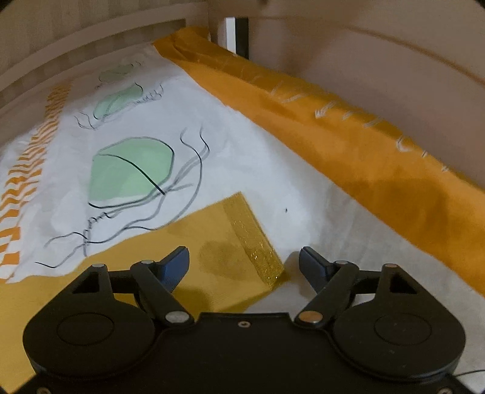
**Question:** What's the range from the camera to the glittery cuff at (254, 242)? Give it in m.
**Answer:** about 0.15 m

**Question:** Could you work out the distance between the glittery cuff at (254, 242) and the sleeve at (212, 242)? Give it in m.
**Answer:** about 0.03 m

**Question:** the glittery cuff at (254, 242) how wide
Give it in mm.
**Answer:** about 17 mm

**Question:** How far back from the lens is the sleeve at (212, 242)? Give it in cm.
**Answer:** about 15 cm

